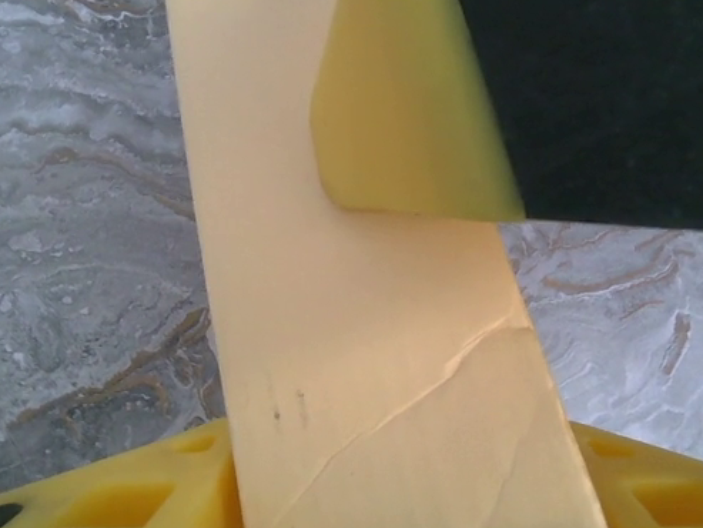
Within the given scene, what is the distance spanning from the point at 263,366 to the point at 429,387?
0.83 inches

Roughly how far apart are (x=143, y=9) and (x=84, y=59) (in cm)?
3.3

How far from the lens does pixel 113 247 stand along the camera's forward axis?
0.193 metres

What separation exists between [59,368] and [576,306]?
0.168 meters

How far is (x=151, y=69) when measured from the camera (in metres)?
0.221

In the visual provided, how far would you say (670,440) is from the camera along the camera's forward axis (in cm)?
17.3

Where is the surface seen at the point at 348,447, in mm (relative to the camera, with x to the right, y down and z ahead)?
(0, 22, 67)

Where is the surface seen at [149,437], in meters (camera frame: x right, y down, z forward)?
(-0.059, 0.051, 0.171)

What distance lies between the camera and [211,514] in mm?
70

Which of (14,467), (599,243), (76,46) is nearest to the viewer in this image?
(14,467)

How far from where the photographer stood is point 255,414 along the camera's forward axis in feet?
0.233

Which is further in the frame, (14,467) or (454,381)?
(14,467)

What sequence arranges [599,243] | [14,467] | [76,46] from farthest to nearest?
[76,46] → [599,243] → [14,467]

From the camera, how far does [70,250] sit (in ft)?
0.630

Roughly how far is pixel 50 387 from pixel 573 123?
0.583 ft

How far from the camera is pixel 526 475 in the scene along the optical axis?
2.46 inches

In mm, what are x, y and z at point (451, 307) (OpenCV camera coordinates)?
(12, 5, 69)

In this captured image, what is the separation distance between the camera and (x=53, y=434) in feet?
0.559

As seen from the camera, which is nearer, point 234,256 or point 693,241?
point 234,256

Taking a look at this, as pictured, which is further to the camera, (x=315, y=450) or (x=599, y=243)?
(x=599, y=243)

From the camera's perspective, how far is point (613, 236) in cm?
20.0
